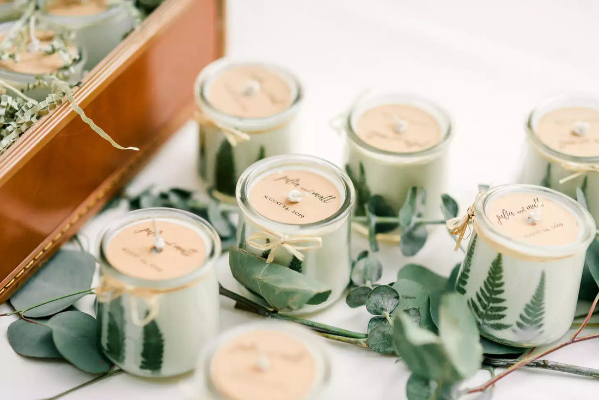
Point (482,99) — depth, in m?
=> The range from the camera to point (482,99) is 0.915 metres.
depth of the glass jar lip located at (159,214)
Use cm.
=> The glass jar lip located at (159,214) appears at a camera distance of 69.2 centimetres.
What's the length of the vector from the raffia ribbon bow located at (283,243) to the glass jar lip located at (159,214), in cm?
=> The glass jar lip located at (159,214) lies at a distance from the raffia ribbon bow located at (283,243) of about 7.3 centimetres.
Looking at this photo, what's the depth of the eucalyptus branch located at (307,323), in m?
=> The eucalyptus branch located at (307,323) lies at roughly 0.713 metres from the camera.
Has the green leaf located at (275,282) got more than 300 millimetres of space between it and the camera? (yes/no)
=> Yes
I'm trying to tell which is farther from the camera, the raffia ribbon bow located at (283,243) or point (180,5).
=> Comparing point (180,5) and the raffia ribbon bow located at (283,243), the more distant object is point (180,5).
